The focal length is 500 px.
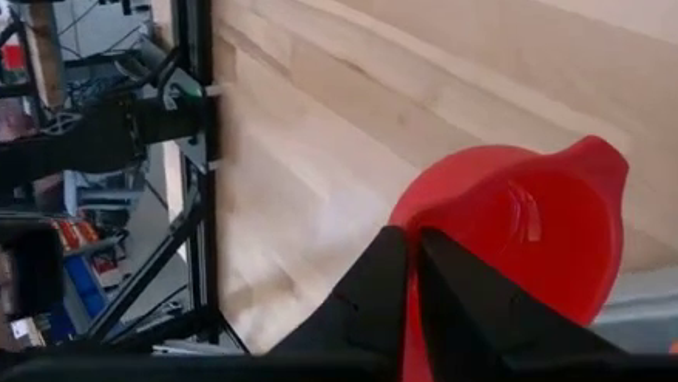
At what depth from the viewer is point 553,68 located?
0.867 ft

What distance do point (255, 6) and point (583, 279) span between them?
1.461 ft

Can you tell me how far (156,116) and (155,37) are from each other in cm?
13.9

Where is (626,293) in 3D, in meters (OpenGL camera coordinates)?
(0.147, -0.052, -0.250)

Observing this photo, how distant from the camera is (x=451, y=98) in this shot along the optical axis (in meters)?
0.33

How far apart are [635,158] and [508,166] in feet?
0.54

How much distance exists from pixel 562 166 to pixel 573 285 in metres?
0.03

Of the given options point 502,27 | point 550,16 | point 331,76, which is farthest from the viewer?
point 331,76

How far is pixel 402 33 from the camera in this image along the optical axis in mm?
348

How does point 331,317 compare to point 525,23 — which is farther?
point 525,23

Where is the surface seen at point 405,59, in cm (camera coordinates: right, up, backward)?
(4.8, 9.4, -35.2)

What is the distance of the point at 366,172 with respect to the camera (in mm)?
428

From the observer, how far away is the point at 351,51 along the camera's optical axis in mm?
397

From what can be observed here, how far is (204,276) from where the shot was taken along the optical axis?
2.663 feet

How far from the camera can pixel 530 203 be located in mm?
129

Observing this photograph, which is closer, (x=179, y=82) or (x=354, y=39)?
(x=354, y=39)

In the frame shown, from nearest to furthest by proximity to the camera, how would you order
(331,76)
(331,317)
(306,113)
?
1. (331,317)
2. (331,76)
3. (306,113)

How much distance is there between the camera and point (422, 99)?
0.35 m

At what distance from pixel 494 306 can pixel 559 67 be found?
0.23m

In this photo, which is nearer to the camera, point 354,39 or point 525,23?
point 525,23

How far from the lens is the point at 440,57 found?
32.5 cm

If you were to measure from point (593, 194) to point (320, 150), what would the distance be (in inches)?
14.28

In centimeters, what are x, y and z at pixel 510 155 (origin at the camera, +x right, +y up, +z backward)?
(4.3, 0.9, -12.3)
